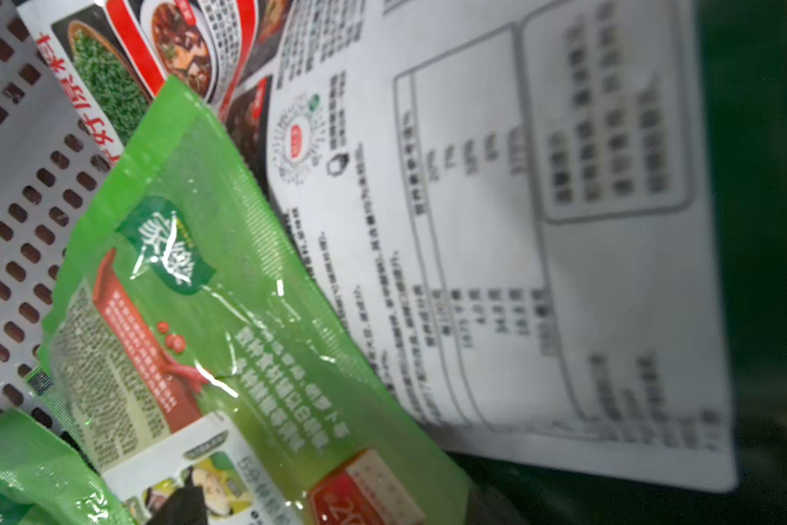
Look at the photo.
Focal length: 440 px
State whether the light green packet at (220, 388) lies to the right or left of the bag at (493, 70) as seen in the image.
(a) right (b) left
b
To reach the light green packet at (220, 388), which vertical direction in the picture must the bag at (493, 70) travel?
(a) down (b) up
a
In comparison to the light green packet at (220, 388), how is the bag at (493, 70) placed relative to the camera: closer or farther?
(a) farther (b) closer
b
